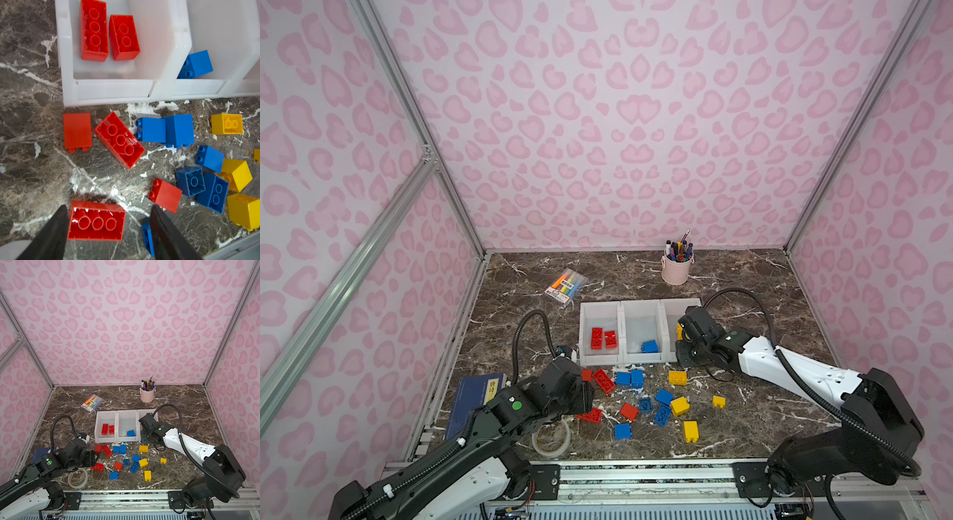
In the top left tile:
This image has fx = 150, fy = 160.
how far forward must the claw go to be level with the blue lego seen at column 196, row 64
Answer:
Counting only the direction the gripper points, the blue lego seen at column 196, row 64 is ahead of the jaw tips by 16.7 centimetres.
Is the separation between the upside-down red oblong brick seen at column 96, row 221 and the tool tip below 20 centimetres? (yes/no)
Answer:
Yes
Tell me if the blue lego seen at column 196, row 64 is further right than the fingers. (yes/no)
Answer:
Yes
